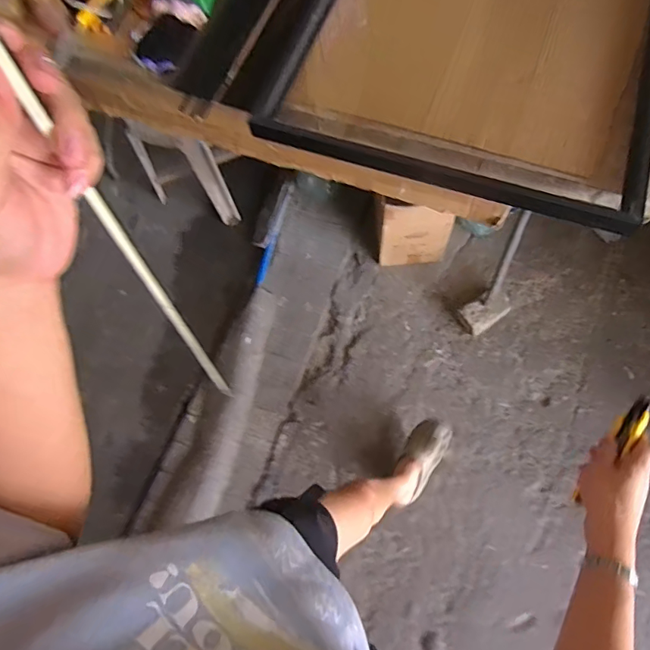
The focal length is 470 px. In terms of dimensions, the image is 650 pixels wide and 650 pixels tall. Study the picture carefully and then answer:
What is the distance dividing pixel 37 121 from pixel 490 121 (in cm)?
85.4

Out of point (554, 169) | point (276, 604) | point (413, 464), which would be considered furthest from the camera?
point (413, 464)

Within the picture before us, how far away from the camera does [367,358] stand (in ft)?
4.941

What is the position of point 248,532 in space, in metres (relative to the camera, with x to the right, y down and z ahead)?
(-0.081, 0.224, 0.523)

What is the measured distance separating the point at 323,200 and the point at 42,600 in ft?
5.146

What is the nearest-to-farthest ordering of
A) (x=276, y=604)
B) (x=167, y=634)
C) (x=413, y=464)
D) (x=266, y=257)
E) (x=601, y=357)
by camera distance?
(x=167, y=634), (x=276, y=604), (x=413, y=464), (x=601, y=357), (x=266, y=257)

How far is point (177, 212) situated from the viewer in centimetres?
168.5

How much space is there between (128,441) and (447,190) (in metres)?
1.153

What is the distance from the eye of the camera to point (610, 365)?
4.545 ft

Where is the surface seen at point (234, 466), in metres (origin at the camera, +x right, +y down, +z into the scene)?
(-0.261, 0.412, 1.411)

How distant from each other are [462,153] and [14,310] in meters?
0.774

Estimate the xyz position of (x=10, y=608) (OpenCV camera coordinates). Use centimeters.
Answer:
(-14.0, 12.7, 22.5)

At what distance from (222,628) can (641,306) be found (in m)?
1.595

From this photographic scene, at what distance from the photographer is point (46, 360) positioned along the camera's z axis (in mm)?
295

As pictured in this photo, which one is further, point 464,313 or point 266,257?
point 266,257

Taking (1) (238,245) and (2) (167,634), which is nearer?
(2) (167,634)

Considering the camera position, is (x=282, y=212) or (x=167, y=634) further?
(x=282, y=212)

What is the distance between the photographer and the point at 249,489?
54.81 inches

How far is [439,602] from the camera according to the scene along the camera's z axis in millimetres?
1254

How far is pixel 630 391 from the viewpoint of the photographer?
52.66 inches

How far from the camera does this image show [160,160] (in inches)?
61.76

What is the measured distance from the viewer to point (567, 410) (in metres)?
1.364

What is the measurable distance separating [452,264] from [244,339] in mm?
736
